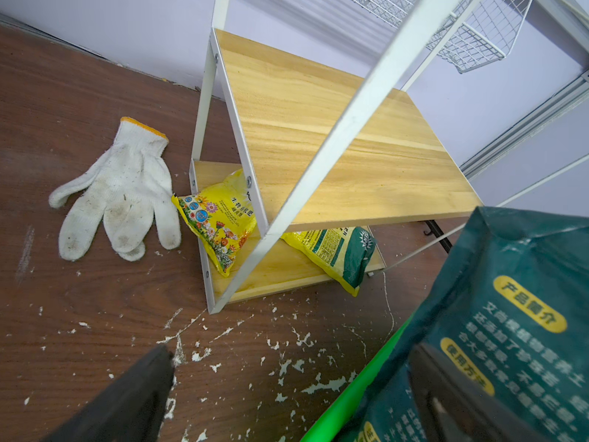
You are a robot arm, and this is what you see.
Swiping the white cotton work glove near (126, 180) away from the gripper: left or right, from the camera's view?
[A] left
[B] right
A
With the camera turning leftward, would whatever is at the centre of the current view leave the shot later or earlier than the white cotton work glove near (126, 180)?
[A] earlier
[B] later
A
